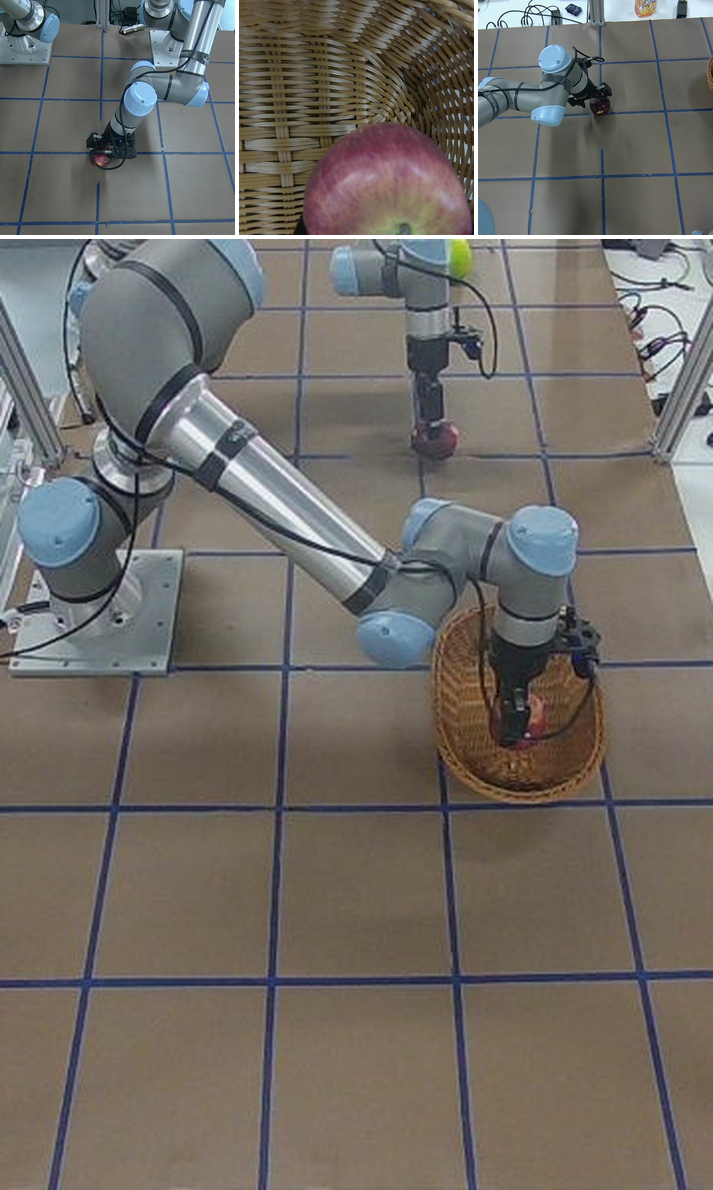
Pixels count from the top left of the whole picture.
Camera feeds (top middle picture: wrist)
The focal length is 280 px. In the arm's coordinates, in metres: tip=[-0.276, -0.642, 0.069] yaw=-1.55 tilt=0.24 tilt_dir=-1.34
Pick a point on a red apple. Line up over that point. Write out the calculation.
Red apple: at (386, 199)
Going straight down, the gripper lands at: (358, 190)
Gap right in the picture ≈ -0.014 m (as if seen from straight overhead; perspective puts the point's pixel right of the landing spot)
Gap up in the picture ≈ 0.032 m (as if seen from straight overhead; perspective puts the point's pixel below the landing spot)
Picture right, in the arm's axes = (cos(yaw), sin(yaw)) = (cos(-1.55), sin(-1.55)) = (0.021, -1.000)
Picture up, in the arm's axes = (-sin(yaw), cos(yaw)) = (1.000, 0.021)
Move = gap right × picture right + gap up × picture up = -0.014 × (0.021, -1.000) + 0.032 × (1.000, 0.021) = (0.032, 0.015) m
New position = tip + move = (-0.276, -0.642) + (0.032, 0.015) = (-0.244, -0.627) m
Distance to move = √(0.032² + 0.015²) = 0.035 m
Lined up to begin with (within 0.02 m)? 0.035 ≥ 0.02, so no
